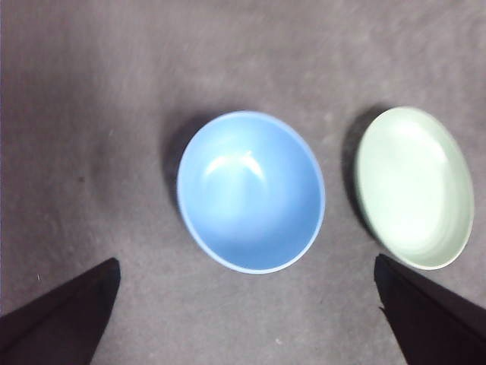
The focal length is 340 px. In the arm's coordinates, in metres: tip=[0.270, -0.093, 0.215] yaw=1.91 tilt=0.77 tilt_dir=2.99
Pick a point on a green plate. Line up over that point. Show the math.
Green plate: at (414, 185)
Where the gripper would land: (155, 282)
Error right in the picture ~ 0.320 m
Error up in the picture ~ 0.122 m
Picture right, in the arm's axes = (cos(yaw), sin(yaw)) = (cos(1.91), sin(1.91)) = (-0.333, 0.943)
Picture up, in the arm's axes = (-sin(yaw), cos(yaw)) = (-0.943, -0.333)
Move = error right * picture right + error up * picture up = 0.320 * (-0.333, 0.943) + 0.122 * (-0.943, -0.333) = (-0.222, 0.261) m
Goal = tip + move = (0.270, -0.093) + (-0.222, 0.261) = (0.048, 0.168) m
Distance to move = sqrt((-0.222)**2 + 0.261**2) = 0.343 m
Lined up already (within 0.02 m)? 0.343 >= 0.02, so no
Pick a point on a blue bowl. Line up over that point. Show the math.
Blue bowl: at (252, 197)
Where the gripper would land: (155, 282)
Error right in the picture ~ 0.088 m
Error up in the picture ~ 0.081 m
Picture right, in the arm's axes = (cos(yaw), sin(yaw)) = (cos(1.91), sin(1.91)) = (-0.333, 0.943)
Picture up, in the arm's axes = (-sin(yaw), cos(yaw)) = (-0.943, -0.333)
Move = error right * picture right + error up * picture up = 0.088 * (-0.333, 0.943) + 0.081 * (-0.943, -0.333) = (-0.106, 0.056) m
Goal = tip + move = (0.270, -0.093) + (-0.106, 0.056) = (0.164, -0.037) m
Distance to move = sqrt((-0.106)**2 + 0.056**2) = 0.120 m
Lined up already (within 0.02 m)? 0.120 >= 0.02, so no
